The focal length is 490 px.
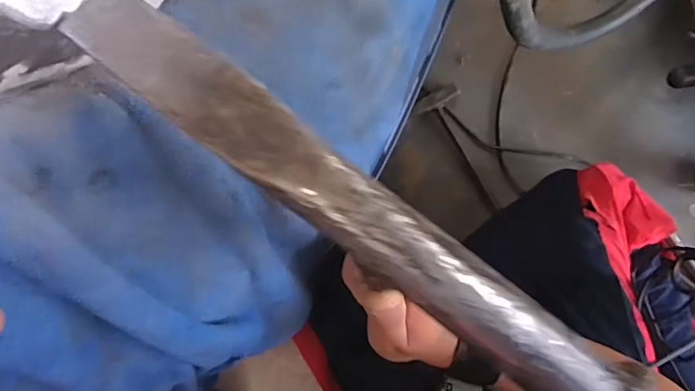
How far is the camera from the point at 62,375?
214 millimetres

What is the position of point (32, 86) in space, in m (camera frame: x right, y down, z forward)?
(-0.114, -0.039, 0.186)

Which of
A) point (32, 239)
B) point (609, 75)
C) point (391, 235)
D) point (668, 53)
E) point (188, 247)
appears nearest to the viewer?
point (391, 235)

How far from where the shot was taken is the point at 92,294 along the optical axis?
0.650ft

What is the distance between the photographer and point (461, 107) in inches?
35.89

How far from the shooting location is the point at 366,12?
240 millimetres

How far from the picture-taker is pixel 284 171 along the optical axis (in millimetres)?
133

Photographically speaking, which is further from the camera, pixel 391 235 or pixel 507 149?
pixel 507 149

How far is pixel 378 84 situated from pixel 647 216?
0.583 metres

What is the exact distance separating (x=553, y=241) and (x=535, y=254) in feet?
0.100

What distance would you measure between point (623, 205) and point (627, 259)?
83 millimetres

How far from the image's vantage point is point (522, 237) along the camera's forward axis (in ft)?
1.933

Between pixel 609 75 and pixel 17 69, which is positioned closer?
pixel 17 69

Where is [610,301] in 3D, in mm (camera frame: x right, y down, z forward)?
(298, 120, 532)

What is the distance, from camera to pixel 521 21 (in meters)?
0.401

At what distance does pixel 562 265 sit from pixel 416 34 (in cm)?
38.4

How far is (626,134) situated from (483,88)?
26.5cm

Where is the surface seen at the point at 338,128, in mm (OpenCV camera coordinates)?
(-4, -33, 247)

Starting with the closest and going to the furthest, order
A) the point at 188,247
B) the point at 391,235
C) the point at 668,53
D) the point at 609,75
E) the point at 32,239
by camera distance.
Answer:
the point at 391,235, the point at 32,239, the point at 188,247, the point at 668,53, the point at 609,75

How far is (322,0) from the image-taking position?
8.90 inches

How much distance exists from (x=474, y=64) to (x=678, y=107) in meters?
0.349

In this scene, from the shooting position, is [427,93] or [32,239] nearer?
[32,239]

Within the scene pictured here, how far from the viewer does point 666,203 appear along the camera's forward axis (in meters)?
0.785
